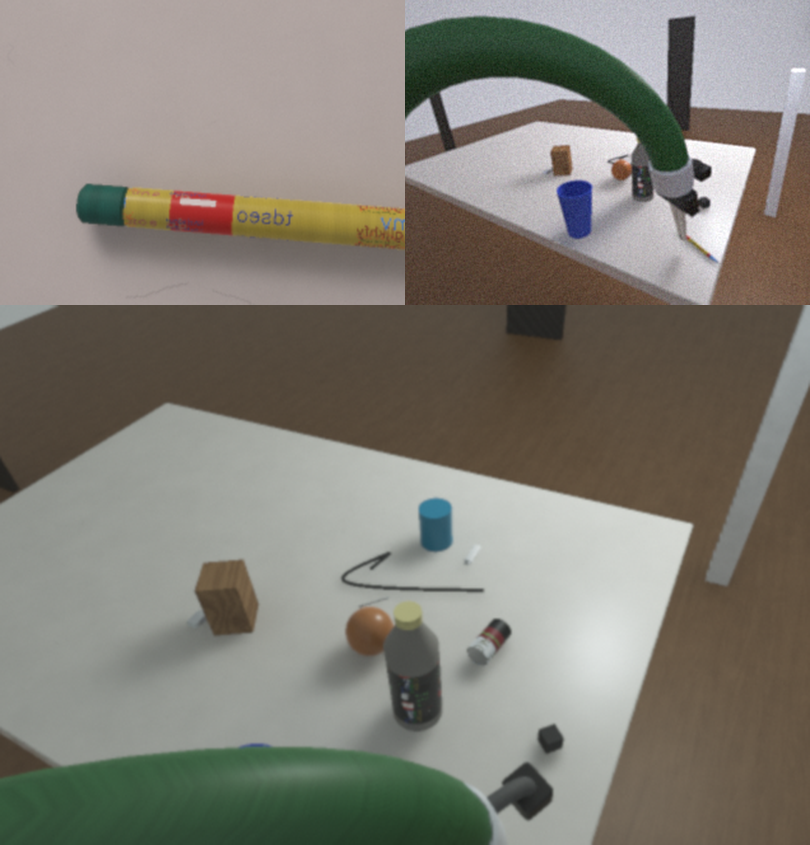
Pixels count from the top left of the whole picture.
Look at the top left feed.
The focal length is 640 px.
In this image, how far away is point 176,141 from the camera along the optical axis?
16.1 cm

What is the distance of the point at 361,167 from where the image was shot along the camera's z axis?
0.155 metres

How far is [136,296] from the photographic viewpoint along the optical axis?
0.523 feet

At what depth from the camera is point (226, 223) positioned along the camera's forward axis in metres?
0.149

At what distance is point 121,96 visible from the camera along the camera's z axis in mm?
164

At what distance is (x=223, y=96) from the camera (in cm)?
16.1

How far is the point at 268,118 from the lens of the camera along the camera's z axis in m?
0.159

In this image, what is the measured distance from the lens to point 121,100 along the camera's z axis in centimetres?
16.4

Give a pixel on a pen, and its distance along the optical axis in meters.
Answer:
[309, 221], 0.146 meters
